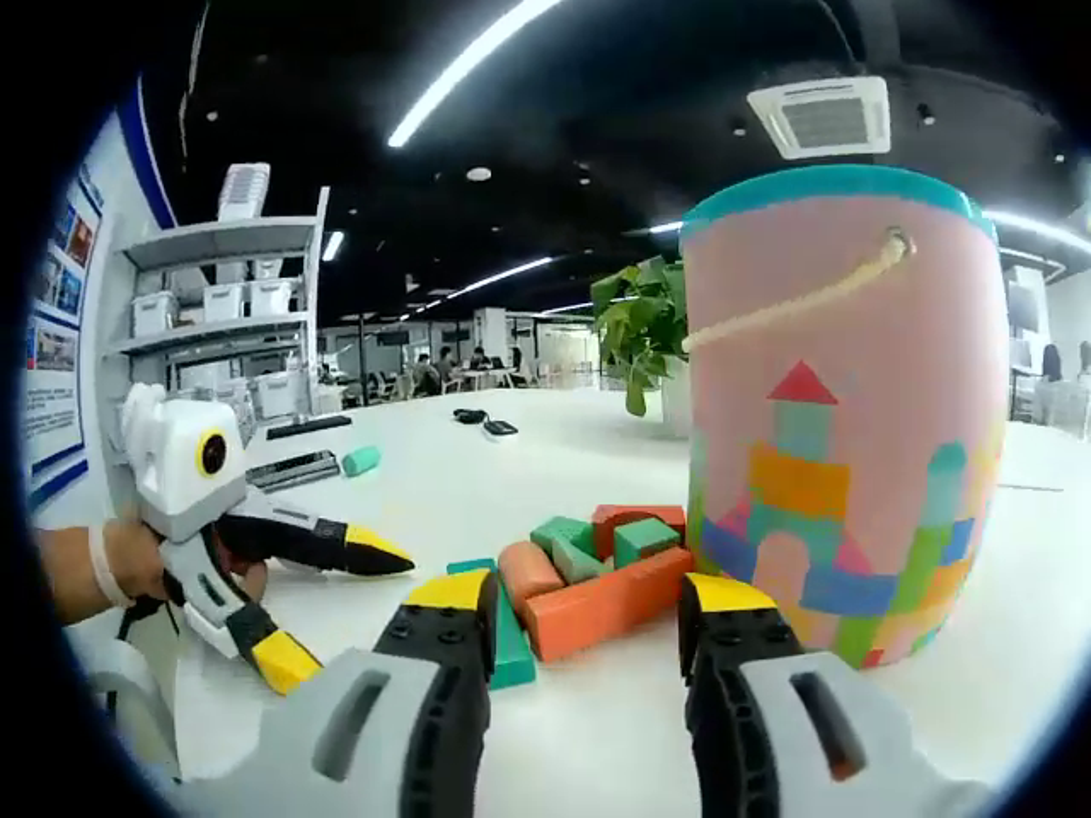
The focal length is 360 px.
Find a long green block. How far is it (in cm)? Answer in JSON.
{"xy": [641, 537], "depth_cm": 18.9}
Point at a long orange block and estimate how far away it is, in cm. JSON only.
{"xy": [585, 614], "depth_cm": 14.0}
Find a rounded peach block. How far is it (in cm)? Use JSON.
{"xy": [529, 571], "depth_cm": 16.4}
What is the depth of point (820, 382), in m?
0.10
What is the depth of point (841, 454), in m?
0.09
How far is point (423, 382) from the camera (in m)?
5.43
